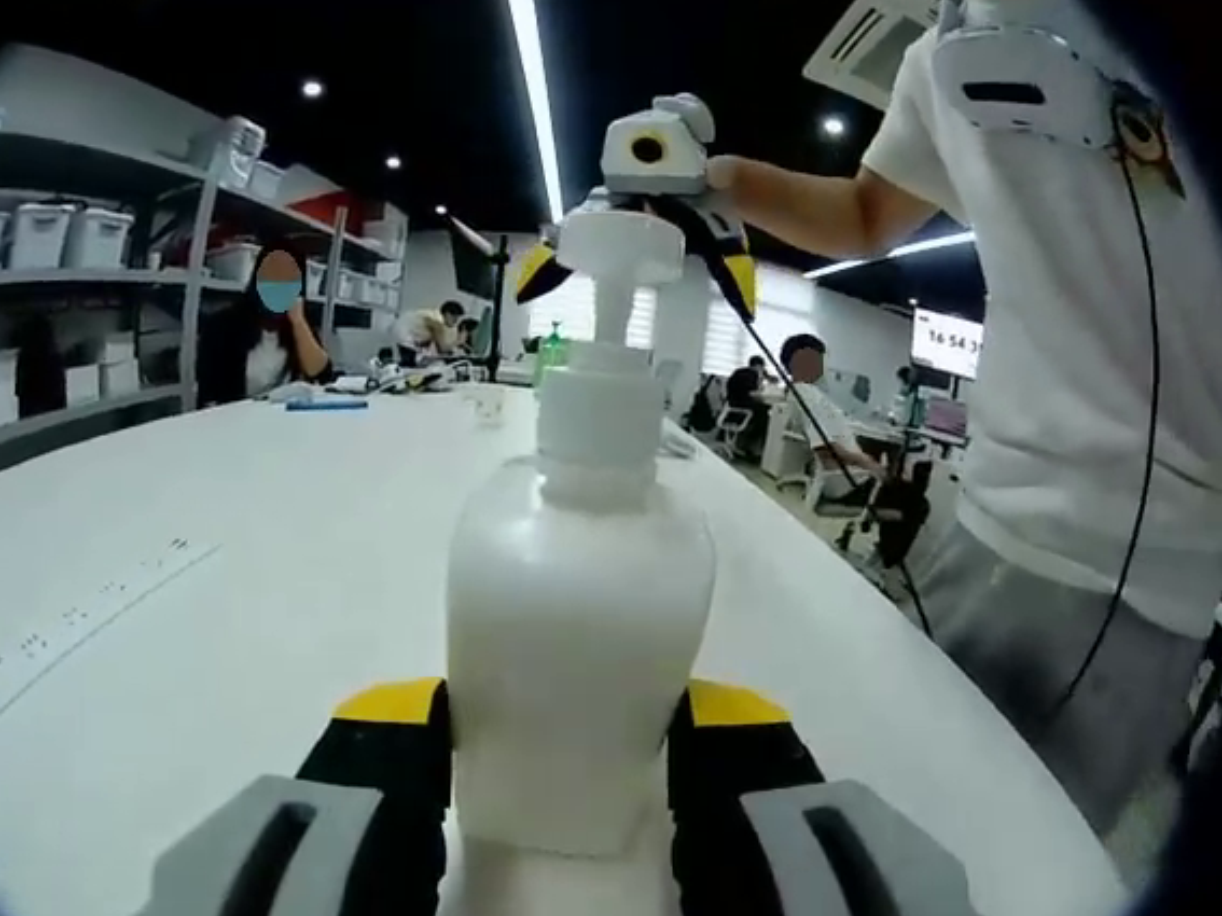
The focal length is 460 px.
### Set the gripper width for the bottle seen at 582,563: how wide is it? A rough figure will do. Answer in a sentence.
The real-world width of the bottle seen at 582,563 is close to 5 cm.

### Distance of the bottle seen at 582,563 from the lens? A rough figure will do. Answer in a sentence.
From the viewpoint of this photo, the bottle seen at 582,563 is 9 cm away.

